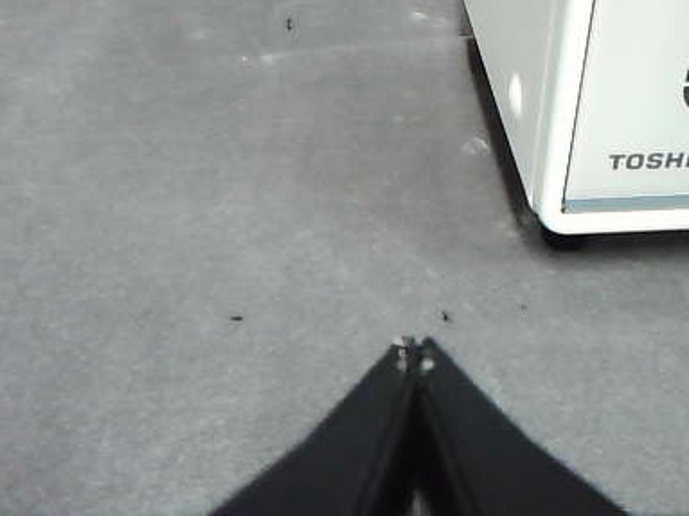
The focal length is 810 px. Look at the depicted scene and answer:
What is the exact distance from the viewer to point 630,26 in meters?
0.23

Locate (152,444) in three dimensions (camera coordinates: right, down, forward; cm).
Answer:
(-5.5, 5.4, 24.7)

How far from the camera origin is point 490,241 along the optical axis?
31.0cm

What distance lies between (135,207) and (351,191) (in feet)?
0.28

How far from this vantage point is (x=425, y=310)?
0.28 m

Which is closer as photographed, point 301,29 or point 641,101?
point 641,101

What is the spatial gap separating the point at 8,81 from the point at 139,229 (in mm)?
147

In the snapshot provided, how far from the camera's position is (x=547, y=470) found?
3.47 inches

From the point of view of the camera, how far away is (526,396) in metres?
0.25

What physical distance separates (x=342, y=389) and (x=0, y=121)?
0.23m

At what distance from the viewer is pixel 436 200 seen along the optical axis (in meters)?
0.33

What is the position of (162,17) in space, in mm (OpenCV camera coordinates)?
(-104, -138, 470)

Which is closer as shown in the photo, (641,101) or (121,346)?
(641,101)

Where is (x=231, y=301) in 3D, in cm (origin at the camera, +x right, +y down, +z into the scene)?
(-3.9, 1.5, 29.1)

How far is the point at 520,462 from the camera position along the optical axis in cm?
9.0

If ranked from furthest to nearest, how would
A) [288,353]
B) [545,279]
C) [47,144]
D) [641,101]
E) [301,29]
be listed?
[301,29] > [47,144] > [545,279] > [288,353] > [641,101]

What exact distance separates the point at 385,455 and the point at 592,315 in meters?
0.20

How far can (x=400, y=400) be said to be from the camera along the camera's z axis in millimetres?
107

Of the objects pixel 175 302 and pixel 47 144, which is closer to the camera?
pixel 175 302

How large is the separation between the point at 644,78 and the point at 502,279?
9.0cm

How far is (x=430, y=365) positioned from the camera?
118 millimetres

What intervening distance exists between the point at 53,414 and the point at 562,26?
0.624ft

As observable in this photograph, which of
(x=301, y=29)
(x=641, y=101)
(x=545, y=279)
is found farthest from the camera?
(x=301, y=29)
